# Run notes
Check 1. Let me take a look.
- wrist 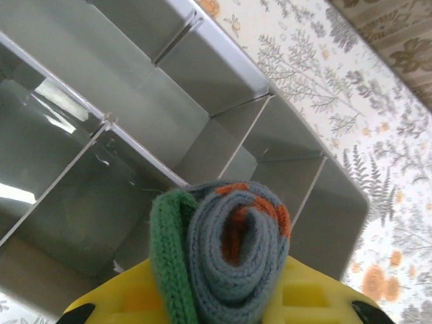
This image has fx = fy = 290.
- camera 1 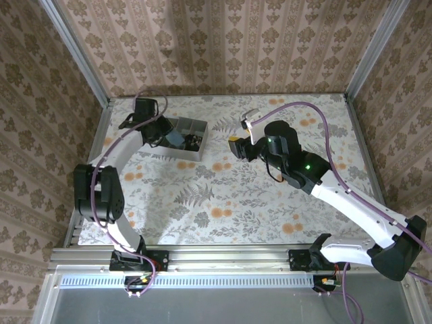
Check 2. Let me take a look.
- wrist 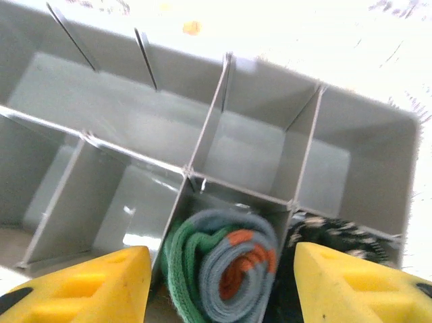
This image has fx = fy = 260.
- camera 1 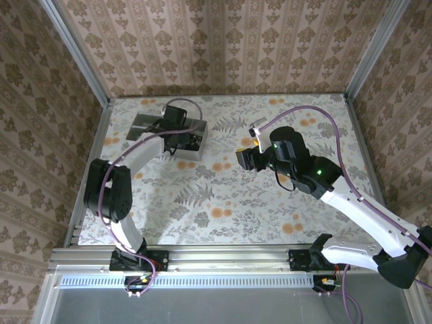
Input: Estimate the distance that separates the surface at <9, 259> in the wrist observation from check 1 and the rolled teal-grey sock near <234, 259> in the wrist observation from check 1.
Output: 4.9 inches
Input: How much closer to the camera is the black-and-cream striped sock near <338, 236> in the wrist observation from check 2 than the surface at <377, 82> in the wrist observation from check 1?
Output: 9.3 inches
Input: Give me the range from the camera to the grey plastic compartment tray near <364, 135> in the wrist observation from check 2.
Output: 7.5 inches
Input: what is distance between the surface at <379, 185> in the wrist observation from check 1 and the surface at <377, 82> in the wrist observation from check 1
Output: 5.2 inches
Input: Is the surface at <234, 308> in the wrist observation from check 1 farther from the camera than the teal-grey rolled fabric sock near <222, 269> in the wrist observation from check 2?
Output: no
